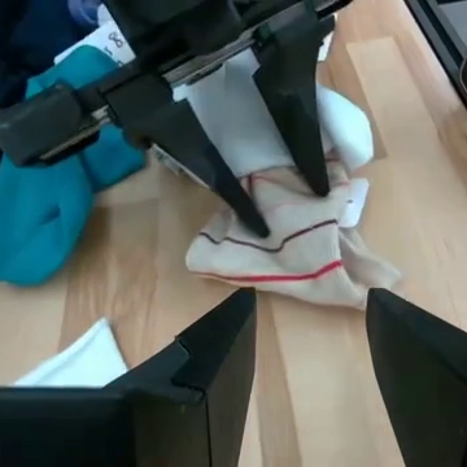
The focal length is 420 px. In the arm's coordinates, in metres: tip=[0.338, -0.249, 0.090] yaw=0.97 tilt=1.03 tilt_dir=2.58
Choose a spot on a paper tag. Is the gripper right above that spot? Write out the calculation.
Paper tag: pixel (353, 196)
Where the gripper would land: (315, 402)
Offset right in the image ≈ 0.024 m
Offset up in the image ≈ 0.093 m
Image right, in the arm's axes = (cos(yaw), sin(yaw)) = (cos(0.97), sin(0.97)) = (0.565, 0.825)
Image up, in the arm's axes = (-sin(yaw), cos(yaw)) = (-0.825, 0.565)
Move = offset right × image right + offset up × image up = 0.024 × (0.565, 0.825) + 0.093 × (-0.825, 0.565) = (-0.063, 0.072) m
Target = tip + move = (0.338, -0.249) + (-0.063, 0.072) = (0.275, -0.177) m
Length of the move = √((-0.063)² + 0.072²) = 0.096 m
Lined up (within 0.02 m)? 0.096 ≥ 0.02, so no
